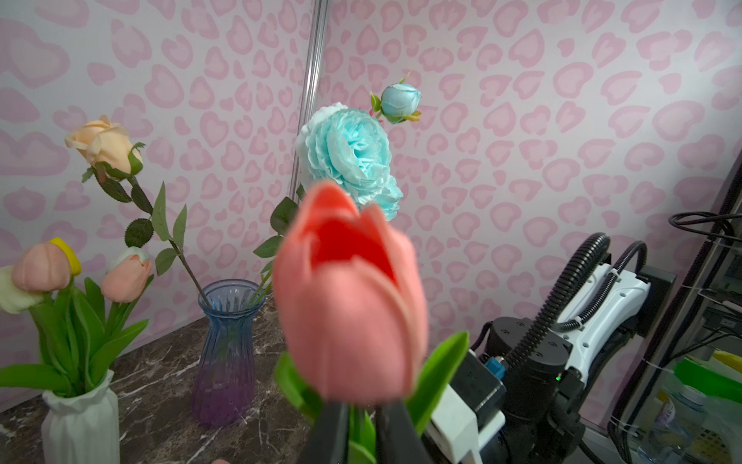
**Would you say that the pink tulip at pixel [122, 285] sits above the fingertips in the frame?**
Yes.

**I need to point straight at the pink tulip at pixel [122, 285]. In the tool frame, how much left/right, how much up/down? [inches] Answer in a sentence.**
In the gripper frame, pointing the fingers straight at the pink tulip at pixel [122, 285] calls for a shift of 9.4 inches left and 2.9 inches down.

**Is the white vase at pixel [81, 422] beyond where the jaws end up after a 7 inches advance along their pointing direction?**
no

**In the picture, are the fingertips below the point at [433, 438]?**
No.

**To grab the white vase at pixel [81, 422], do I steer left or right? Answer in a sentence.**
To bring the tool in line with the white vase at pixel [81, 422], nudge it left.

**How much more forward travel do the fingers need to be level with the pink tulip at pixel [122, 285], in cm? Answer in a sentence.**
The forward offset of the pink tulip at pixel [122, 285] from the gripper's fingertips along the gripper's axis is 14.4 centimeters.

